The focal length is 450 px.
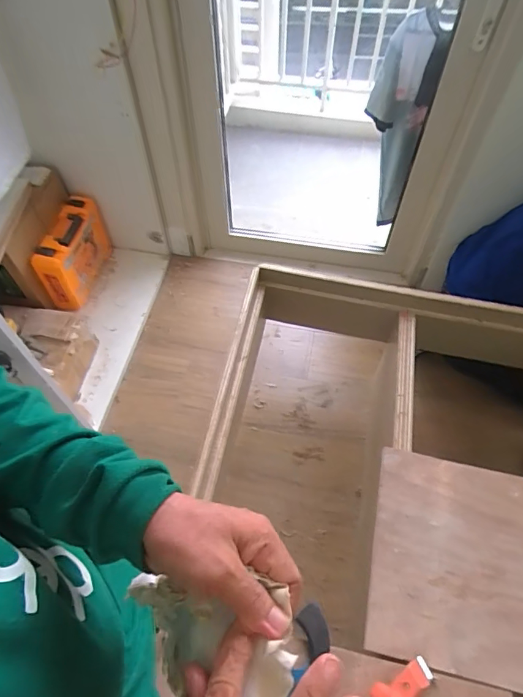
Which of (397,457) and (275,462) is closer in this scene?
(397,457)

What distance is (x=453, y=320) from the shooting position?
1.158 m

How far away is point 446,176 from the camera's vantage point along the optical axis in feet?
4.651

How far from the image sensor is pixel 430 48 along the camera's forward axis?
45.62 inches

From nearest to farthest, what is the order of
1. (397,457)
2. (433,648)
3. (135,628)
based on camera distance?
(135,628), (433,648), (397,457)

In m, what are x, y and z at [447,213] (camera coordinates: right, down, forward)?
(0.622, -0.452, 1.495)

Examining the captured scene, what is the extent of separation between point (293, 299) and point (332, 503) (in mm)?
599

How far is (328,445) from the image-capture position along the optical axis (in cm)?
139.0

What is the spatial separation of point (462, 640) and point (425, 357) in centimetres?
89.0

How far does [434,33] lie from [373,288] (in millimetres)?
648

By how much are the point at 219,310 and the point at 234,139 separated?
119.6cm

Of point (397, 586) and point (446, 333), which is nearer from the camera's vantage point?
point (397, 586)

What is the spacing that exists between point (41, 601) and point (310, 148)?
7.967 ft

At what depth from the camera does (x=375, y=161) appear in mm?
2254

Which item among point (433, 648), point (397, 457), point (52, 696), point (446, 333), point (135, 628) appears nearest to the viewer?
point (52, 696)

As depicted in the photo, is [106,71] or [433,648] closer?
[433,648]

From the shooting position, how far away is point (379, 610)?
78.4 cm

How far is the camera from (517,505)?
864mm

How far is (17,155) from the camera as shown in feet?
4.336

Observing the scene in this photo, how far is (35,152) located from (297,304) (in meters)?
1.374

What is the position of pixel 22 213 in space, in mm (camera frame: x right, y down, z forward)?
(-822, -465, 1540)

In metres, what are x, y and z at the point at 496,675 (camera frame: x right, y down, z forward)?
(0.380, 0.529, 0.724)

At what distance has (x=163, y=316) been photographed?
5.589 feet
